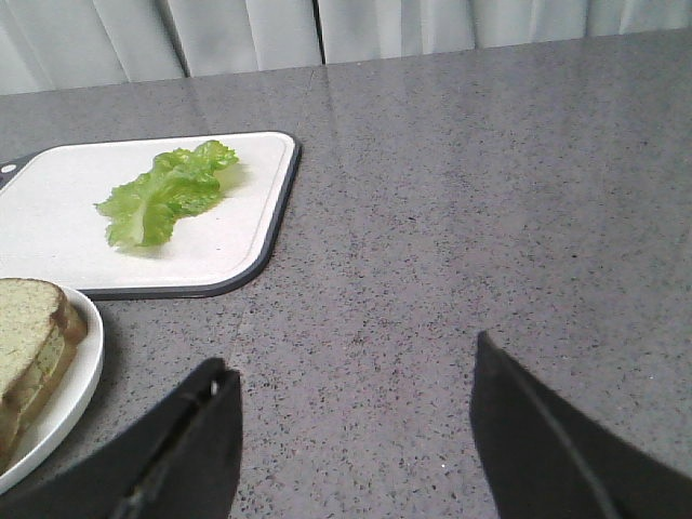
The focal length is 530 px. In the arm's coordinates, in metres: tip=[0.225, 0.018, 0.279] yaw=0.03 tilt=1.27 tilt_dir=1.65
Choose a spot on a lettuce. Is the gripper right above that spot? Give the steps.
Lettuce: at (181, 188)
Spot straight below the gripper: below the picture
Error right in the picture ≈ -0.173 m
Error up in the picture ≈ 0.339 m
Picture right, in the arm's axes = (cos(yaw), sin(yaw)) = (cos(0.03), sin(0.03)) = (1.000, 0.030)
Picture up, in the arm's axes = (-sin(yaw), cos(yaw)) = (-0.030, 1.000)
Move = error right · picture right + error up · picture up = -0.173 · (1.000, 0.030) + 0.339 · (-0.030, 1.000) = (-0.183, 0.334) m
Goal = tip + move = (0.225, 0.018) + (-0.183, 0.334) = (0.042, 0.352) m
Distance to move = √((-0.183)² + 0.334²) = 0.381 m
Lined up (within 0.02 m)? 0.381 ≥ 0.02, so no
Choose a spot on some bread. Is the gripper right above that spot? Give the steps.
Bread: at (41, 327)
Spot straight below the gripper: below the picture
Error right in the picture ≈ -0.216 m
Error up in the picture ≈ 0.165 m
Picture right, in the arm's axes = (cos(yaw), sin(yaw)) = (cos(0.03), sin(0.03)) = (1.000, 0.030)
Picture up, in the arm's axes = (-sin(yaw), cos(yaw)) = (-0.030, 1.000)
Move = error right · picture right + error up · picture up = -0.216 · (1.000, 0.030) + 0.165 · (-0.030, 1.000) = (-0.221, 0.159) m
Goal = tip + move = (0.225, 0.018) + (-0.221, 0.159) = (0.004, 0.177) m
Distance to move = √((-0.221)² + 0.159²) = 0.272 m
Lined up (within 0.02 m)? 0.272 ≥ 0.02, so no
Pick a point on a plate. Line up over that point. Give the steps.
Plate: at (66, 406)
Spot straight below the gripper: below the picture
Error right in the picture ≈ -0.199 m
Error up in the picture ≈ 0.127 m
Picture right, in the arm's axes = (cos(yaw), sin(yaw)) = (cos(0.03), sin(0.03)) = (1.000, 0.030)
Picture up, in the arm's axes = (-sin(yaw), cos(yaw)) = (-0.030, 1.000)
Move = error right · picture right + error up · picture up = -0.199 · (1.000, 0.030) + 0.127 · (-0.030, 1.000) = (-0.203, 0.121) m
Goal = tip + move = (0.225, 0.018) + (-0.203, 0.121) = (0.022, 0.139) m
Distance to move = √((-0.203)² + 0.121²) = 0.236 m
Lined up already (within 0.02 m)? 0.236 ≥ 0.02, so no
